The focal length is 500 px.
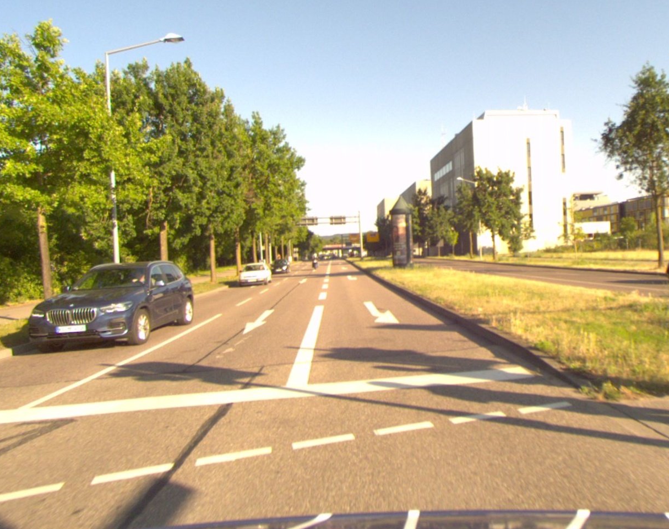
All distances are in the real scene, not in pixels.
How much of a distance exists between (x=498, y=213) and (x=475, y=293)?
136ft

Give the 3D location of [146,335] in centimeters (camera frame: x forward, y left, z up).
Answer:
(1137, 380, -150)

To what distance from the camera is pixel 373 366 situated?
7.49 m

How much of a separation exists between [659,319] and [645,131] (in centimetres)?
2236

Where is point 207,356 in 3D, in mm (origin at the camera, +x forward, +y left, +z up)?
(9702, 2213, -1686)

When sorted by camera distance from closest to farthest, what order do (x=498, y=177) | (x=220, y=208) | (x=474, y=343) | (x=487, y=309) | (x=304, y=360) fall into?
(x=474, y=343)
(x=304, y=360)
(x=487, y=309)
(x=220, y=208)
(x=498, y=177)

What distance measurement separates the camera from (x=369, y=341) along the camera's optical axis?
9.67m

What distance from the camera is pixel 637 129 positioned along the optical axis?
2383 centimetres

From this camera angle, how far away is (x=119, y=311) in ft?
35.7

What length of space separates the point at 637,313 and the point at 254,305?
13629 millimetres

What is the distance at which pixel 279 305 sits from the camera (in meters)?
18.7

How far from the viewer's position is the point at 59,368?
9.99m

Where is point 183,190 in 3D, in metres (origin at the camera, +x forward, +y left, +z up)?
(25.40, 6.91, 3.51)

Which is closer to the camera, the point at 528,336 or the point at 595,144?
the point at 528,336

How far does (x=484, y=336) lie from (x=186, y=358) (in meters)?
5.27

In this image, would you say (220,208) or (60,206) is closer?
(60,206)

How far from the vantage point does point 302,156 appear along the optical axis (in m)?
43.3

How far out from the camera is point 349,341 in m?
9.92

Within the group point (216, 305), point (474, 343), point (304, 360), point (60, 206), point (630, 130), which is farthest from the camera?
point (630, 130)

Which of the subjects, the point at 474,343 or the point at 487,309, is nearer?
the point at 474,343

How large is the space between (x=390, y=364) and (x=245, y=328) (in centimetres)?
625

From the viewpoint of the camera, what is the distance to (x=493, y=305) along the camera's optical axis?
10989 mm

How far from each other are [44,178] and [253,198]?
94.3ft
